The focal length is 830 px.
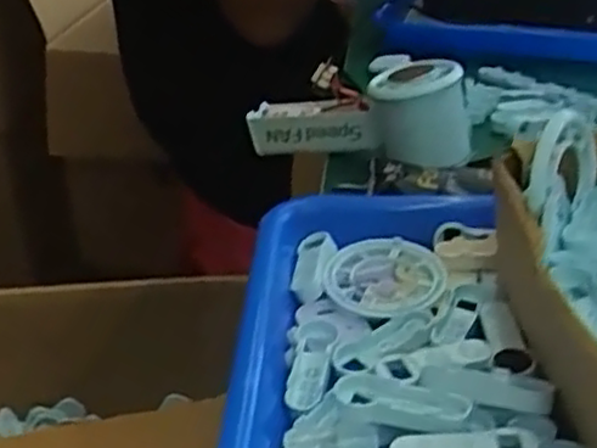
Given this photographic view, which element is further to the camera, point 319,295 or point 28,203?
point 28,203

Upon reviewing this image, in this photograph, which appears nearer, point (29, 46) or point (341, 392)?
point (341, 392)

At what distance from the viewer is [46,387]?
0.829 metres

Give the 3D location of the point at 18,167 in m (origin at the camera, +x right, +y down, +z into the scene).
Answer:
(-0.475, -0.096, 1.409)

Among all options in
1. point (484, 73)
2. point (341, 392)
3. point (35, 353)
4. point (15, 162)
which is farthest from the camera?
point (15, 162)

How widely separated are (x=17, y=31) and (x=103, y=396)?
2.256 feet

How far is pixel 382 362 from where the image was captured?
340 millimetres

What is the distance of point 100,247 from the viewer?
1444 mm

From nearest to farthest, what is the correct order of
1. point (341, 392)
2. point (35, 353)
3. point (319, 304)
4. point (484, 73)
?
point (341, 392)
point (319, 304)
point (484, 73)
point (35, 353)

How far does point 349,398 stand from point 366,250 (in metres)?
0.106

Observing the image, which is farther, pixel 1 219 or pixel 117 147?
pixel 1 219

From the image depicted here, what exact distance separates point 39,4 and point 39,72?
0.117 m

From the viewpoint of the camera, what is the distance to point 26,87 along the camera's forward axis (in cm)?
132.8

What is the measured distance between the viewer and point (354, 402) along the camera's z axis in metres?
0.316

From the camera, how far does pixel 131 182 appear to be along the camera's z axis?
4.401 feet

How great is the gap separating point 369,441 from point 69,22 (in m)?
1.052

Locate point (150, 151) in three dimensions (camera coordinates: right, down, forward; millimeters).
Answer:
(-231, -113, 1291)

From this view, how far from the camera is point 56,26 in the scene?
1.233 meters

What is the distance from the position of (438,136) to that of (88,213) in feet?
3.347

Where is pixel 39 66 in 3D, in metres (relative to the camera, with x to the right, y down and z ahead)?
(-0.406, -0.247, 1.300)

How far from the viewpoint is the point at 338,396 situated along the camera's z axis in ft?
1.051

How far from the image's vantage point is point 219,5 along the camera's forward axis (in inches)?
31.72

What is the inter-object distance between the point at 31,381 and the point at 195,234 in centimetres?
54.7
